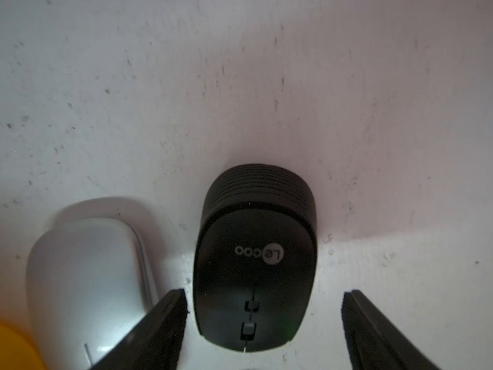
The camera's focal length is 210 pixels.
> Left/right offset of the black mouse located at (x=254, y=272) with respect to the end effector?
Left: 0.3 in.
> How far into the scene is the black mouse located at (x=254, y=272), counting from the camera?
3.6 in.
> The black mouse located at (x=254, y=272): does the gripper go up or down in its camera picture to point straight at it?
Up.
